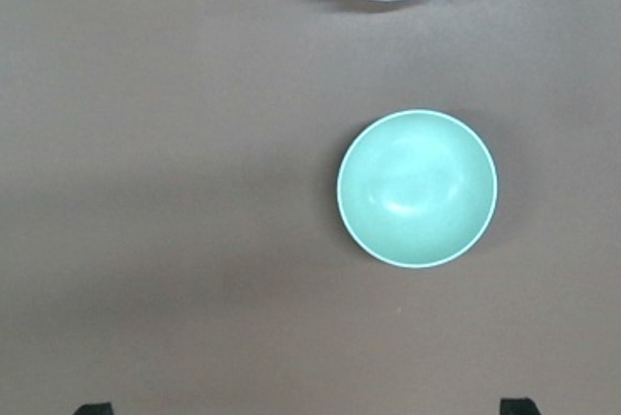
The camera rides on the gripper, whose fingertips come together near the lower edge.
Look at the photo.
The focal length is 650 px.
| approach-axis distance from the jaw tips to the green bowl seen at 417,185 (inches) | 17.0 |
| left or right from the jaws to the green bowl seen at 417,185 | right |
